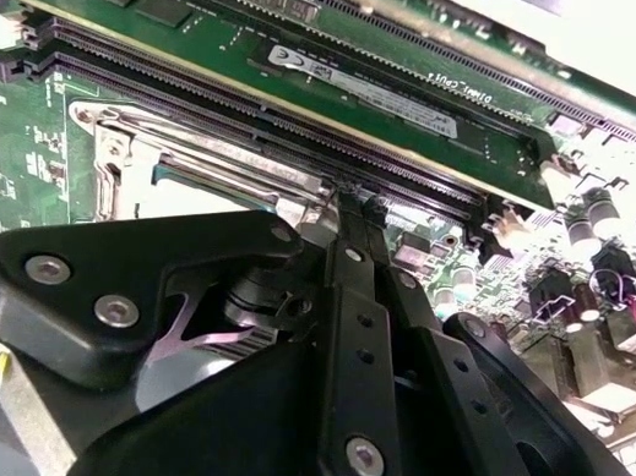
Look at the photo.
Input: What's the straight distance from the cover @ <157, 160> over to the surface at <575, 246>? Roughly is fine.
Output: 13 cm
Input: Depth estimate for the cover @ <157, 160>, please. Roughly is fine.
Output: 15 cm
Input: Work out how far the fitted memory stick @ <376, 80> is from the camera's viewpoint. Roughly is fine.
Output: 12 cm
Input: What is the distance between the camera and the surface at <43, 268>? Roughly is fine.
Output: 7 cm
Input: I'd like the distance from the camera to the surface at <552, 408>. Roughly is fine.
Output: 10 cm
